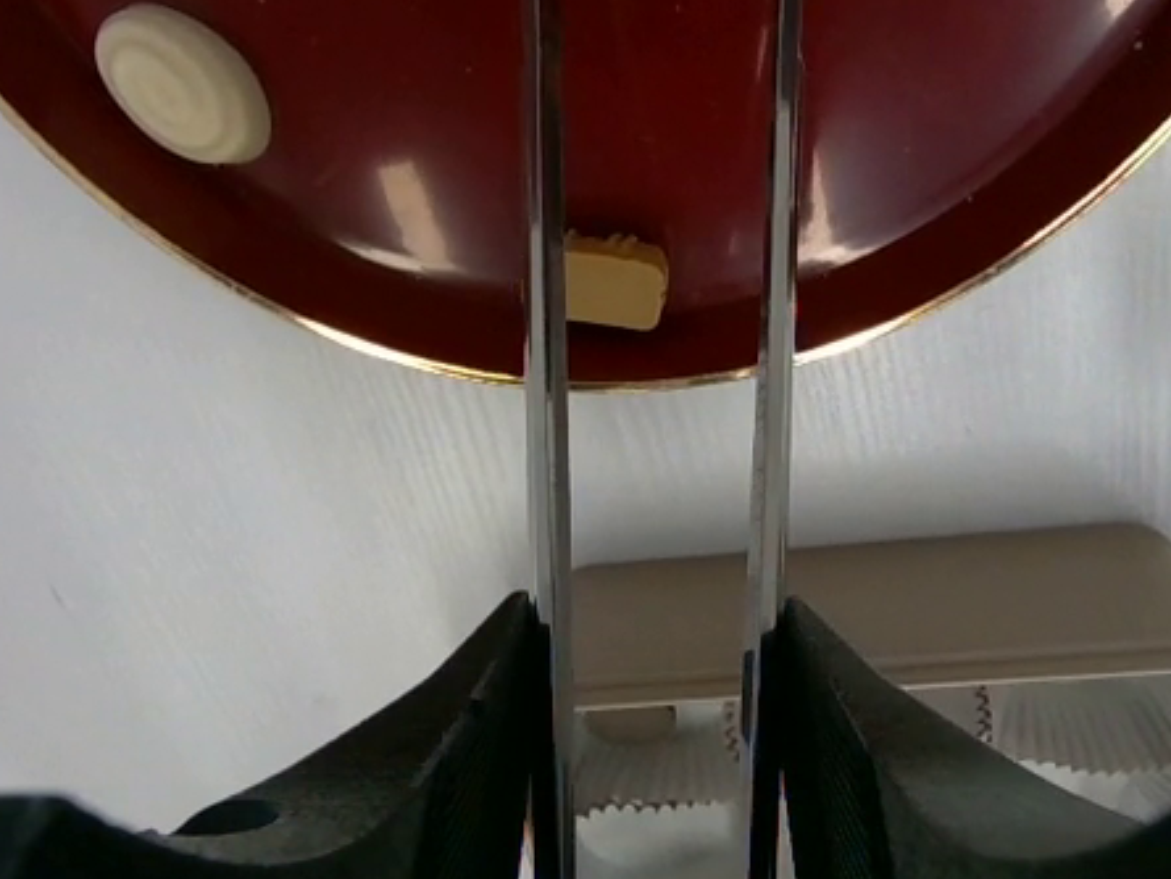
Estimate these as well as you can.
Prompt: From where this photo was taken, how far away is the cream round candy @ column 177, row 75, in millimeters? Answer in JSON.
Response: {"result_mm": 219}

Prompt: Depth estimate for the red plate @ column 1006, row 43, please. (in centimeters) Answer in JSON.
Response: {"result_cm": 21.9}

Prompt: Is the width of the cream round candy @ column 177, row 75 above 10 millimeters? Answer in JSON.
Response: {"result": true}

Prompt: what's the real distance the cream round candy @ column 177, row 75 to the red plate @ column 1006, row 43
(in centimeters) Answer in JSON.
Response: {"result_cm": 17.7}

